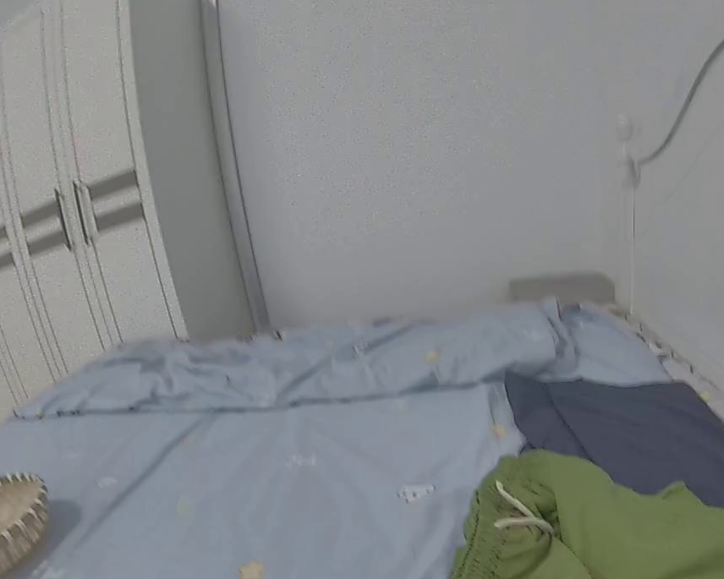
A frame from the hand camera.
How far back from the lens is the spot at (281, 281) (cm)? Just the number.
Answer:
207.0
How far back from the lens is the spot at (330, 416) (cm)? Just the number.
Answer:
83.7
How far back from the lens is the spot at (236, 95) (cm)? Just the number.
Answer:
193.6
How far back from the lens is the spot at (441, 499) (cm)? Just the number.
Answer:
52.1
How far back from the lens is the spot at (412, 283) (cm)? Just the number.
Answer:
192.0
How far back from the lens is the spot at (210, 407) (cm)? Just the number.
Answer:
98.3
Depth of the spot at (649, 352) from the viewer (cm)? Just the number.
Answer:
82.0
